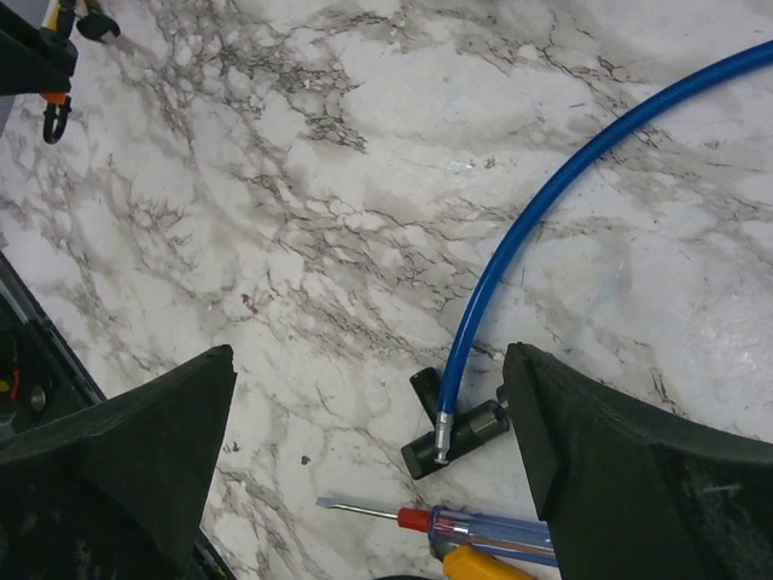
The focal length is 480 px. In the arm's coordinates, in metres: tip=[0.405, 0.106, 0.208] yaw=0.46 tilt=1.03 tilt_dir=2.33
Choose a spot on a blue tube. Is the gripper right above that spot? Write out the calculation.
Blue tube: at (544, 206)
Spot straight below the gripper: (510, 343)
Gap right in the picture ~ 0.027 m
Gap up in the picture ~ 0.088 m
Picture right, in the arm's axes = (cos(yaw), sin(yaw)) = (cos(0.46), sin(0.46)) = (0.896, 0.444)
Picture up, in the arm's axes = (-sin(yaw), cos(yaw)) = (-0.444, 0.896)
Move = gap right * picture right + gap up * picture up = 0.027 * (0.896, 0.444) + 0.088 * (-0.444, 0.896) = (-0.015, 0.091) m
Target = tip + move = (0.405, 0.106) + (-0.015, 0.091) = (0.390, 0.197) m
Distance to move = sqrt((-0.015)**2 + 0.091**2) = 0.092 m
Lined up (within 0.02 m)? 0.092 >= 0.02, so no
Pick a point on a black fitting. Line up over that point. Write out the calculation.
Black fitting: at (454, 433)
Spot straight below the gripper: (510, 343)
Gap right in the picture ~ -0.033 m
Gap up in the picture ~ -0.058 m
Picture right, in the arm's axes = (cos(yaw), sin(yaw)) = (cos(0.46), sin(0.46)) = (0.896, 0.444)
Picture up, in the arm's axes = (-sin(yaw), cos(yaw)) = (-0.444, 0.896)
Move = gap right * picture right + gap up * picture up = -0.033 * (0.896, 0.444) + (-0.058) * (-0.444, 0.896) = (-0.004, -0.067) m
Target = tip + move = (0.405, 0.106) + (-0.004, -0.067) = (0.401, 0.039) m
Distance to move = sqrt((-0.004)**2 + (-0.067)**2) = 0.067 m
Already lined up (within 0.02 m)? 0.067 >= 0.02, so no
